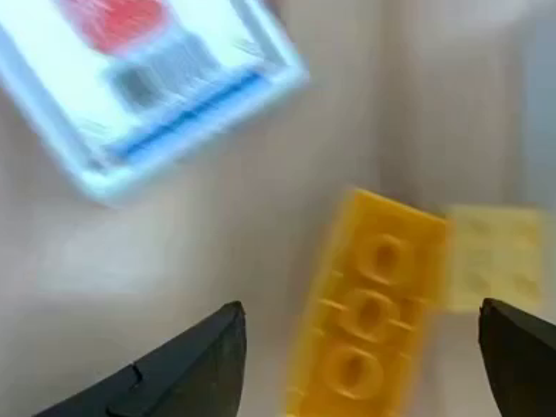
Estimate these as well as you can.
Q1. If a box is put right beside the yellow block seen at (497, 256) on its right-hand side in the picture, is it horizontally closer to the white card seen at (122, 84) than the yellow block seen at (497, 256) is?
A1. No.

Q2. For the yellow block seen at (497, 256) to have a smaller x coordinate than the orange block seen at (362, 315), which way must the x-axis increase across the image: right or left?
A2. Left.

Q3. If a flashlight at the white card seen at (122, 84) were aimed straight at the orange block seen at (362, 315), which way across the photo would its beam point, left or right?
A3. Right.

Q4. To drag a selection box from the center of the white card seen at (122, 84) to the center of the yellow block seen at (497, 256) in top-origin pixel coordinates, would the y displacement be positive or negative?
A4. Positive.

